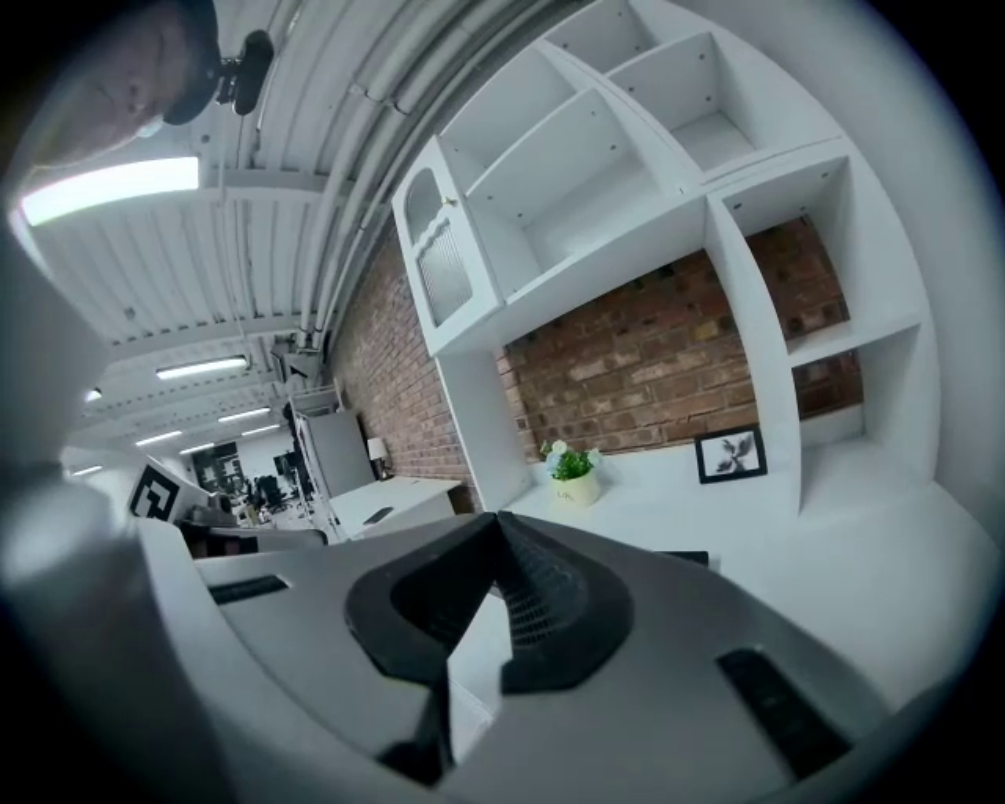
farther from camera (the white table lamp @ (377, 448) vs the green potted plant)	The white table lamp.
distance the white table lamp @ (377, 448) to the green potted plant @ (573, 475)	184.7 cm.
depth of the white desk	104.7 cm.
